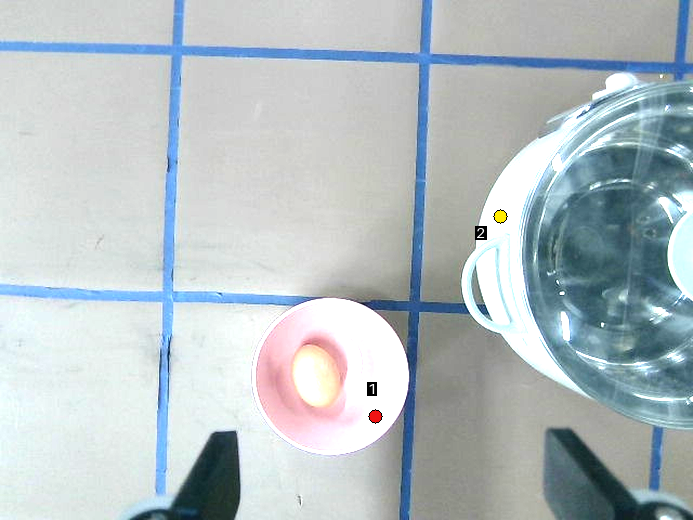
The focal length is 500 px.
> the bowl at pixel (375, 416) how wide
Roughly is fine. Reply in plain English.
From the image, the width of the bowl at pixel (375, 416) is estimated at 13 centimeters.
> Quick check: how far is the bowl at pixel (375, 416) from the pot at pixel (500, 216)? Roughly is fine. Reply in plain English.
The straight-line distance between the bowl at pixel (375, 416) and the pot at pixel (500, 216) is 20 centimeters.
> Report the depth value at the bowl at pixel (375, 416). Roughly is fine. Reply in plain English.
The bowl at pixel (375, 416) has a depth from the camera of 44 centimeters.
